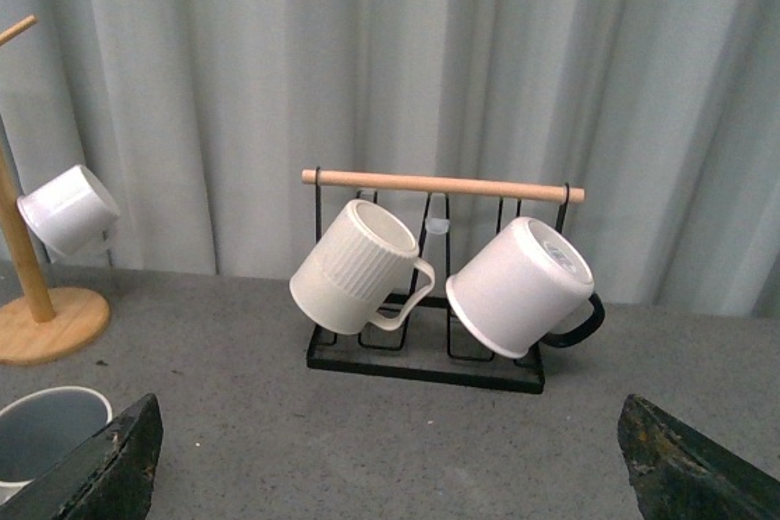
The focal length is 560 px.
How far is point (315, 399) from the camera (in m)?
0.506
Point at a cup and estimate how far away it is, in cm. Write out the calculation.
Pixel: (365, 255)
Opposite edges: (327, 327), (405, 225)
Apparent size = √((405 - 327)² + (327 - 225)²) = 128 px
Real size ≈ 11.3 cm
Distance = focal length · real size / apparent size = 560 · 11.3 / 128 = 49.4 cm
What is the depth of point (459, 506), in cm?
40.9
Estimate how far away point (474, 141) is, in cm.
61.4
